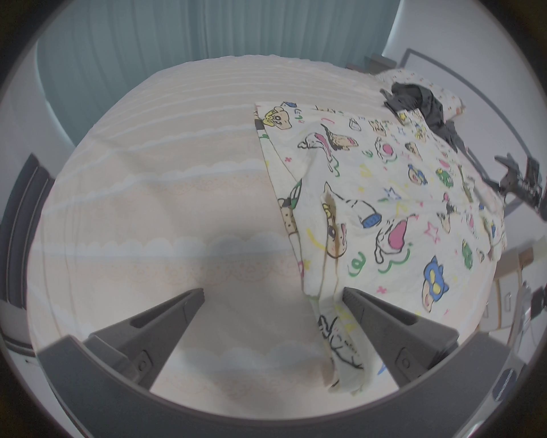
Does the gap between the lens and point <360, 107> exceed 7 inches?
yes
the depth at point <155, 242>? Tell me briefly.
Point <155, 242> sits 0.097 meters from the camera.
